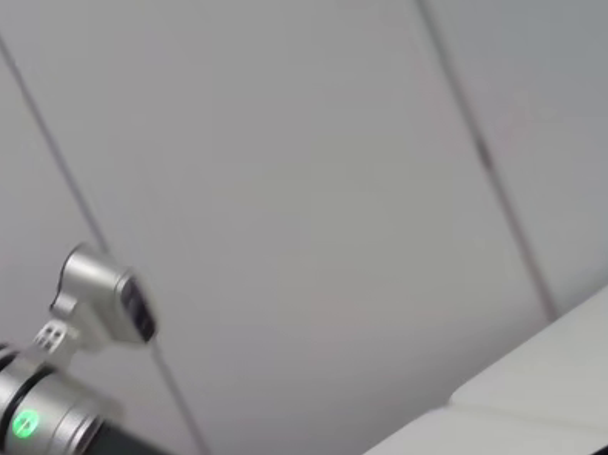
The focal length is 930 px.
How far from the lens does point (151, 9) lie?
889mm

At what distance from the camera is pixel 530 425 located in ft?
2.466

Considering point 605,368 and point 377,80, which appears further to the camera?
point 377,80

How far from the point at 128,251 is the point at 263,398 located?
0.667 ft

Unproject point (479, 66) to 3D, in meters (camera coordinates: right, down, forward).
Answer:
(0.185, -0.170, 0.982)

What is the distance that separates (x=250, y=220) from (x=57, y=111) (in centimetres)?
20.9

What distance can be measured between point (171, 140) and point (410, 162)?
9.66 inches

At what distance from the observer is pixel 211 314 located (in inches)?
36.63

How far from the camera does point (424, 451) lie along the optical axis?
0.799m

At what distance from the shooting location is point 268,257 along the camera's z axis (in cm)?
93.6

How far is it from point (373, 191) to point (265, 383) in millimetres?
225

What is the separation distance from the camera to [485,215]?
38.77 inches

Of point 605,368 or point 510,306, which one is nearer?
point 605,368

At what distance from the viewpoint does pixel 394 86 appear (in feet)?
3.132

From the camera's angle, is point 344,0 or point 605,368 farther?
point 344,0

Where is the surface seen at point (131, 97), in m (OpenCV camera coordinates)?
(-0.164, -0.124, 0.892)

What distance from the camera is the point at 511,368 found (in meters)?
0.889
